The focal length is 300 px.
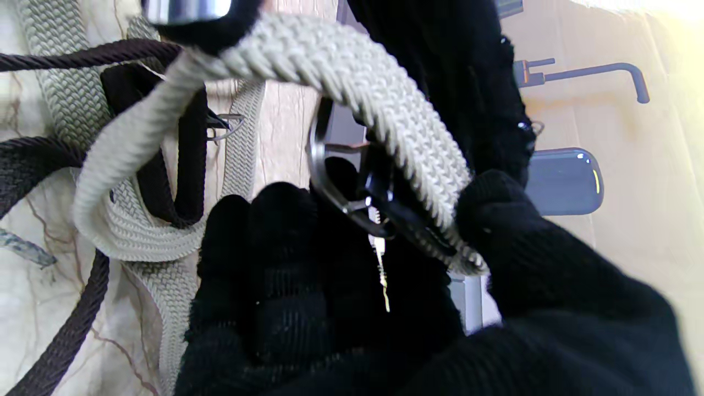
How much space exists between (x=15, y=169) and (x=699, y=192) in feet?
1.833

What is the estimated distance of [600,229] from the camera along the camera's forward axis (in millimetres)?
331

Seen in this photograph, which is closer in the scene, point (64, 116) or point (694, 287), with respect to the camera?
point (64, 116)

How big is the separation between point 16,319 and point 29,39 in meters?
0.152

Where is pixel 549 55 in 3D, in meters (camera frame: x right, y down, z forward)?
(0.274, -0.197, 0.413)

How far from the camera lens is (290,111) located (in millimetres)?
449

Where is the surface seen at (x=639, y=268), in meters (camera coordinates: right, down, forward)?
(0.300, 0.074, 0.308)

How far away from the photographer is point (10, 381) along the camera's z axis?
0.152 meters

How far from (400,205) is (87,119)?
0.196 meters

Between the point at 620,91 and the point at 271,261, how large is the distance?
47.5cm

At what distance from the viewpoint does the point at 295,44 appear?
6.4 cm

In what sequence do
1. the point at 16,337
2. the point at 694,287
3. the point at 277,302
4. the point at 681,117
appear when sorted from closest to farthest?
the point at 277,302, the point at 16,337, the point at 694,287, the point at 681,117

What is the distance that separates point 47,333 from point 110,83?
0.148 metres

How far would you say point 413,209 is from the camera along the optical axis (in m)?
0.093

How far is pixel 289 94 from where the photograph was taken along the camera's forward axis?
0.442m

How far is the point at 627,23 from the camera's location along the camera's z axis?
38.6 centimetres

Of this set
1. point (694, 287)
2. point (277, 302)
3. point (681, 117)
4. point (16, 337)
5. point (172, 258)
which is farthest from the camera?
point (681, 117)

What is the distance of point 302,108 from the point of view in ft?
1.594

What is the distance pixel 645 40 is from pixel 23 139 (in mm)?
607

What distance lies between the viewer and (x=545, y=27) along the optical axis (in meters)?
0.429

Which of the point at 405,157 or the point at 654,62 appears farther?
the point at 654,62

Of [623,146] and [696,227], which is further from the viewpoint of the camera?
[623,146]

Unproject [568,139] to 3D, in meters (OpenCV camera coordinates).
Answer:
(0.269, -0.072, 0.370)
